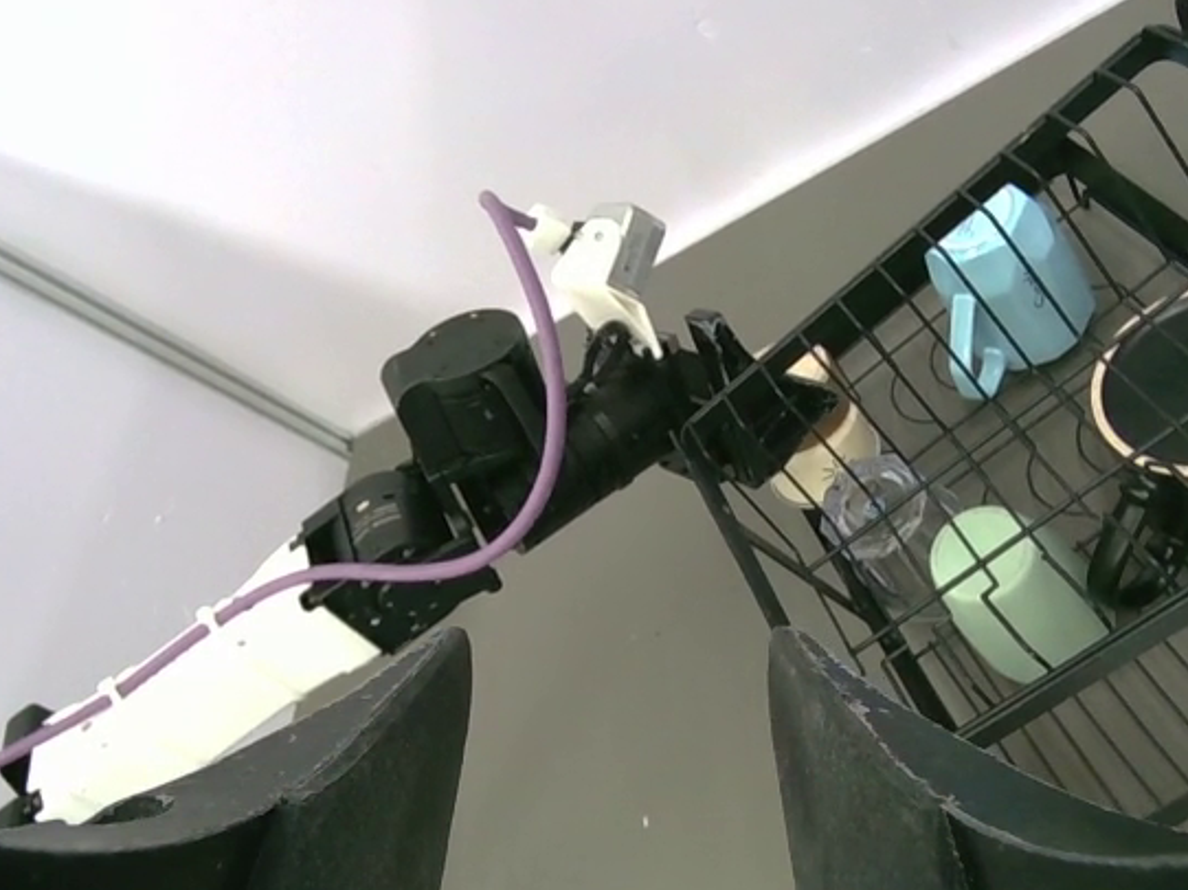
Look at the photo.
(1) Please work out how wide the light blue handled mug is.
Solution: Around 8.1 centimeters.
